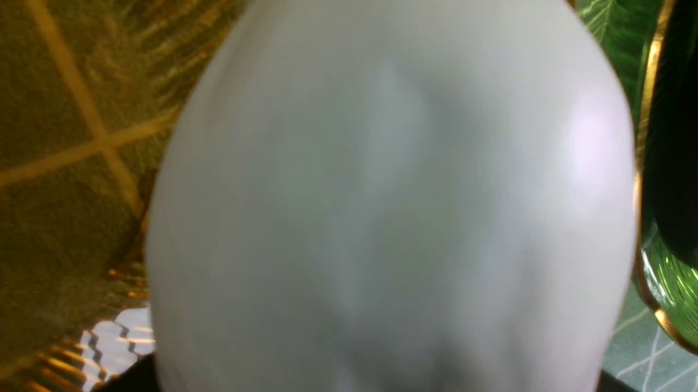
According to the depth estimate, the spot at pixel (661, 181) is 7 in from the camera.
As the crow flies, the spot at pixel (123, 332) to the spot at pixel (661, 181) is 7 in.
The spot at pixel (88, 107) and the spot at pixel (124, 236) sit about 1 in from each other.
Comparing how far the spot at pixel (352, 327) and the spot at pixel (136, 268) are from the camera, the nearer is the spot at pixel (352, 327).
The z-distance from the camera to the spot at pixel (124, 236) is 4 in.
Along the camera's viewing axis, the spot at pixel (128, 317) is 4 in out.
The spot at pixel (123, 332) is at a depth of 4 in.
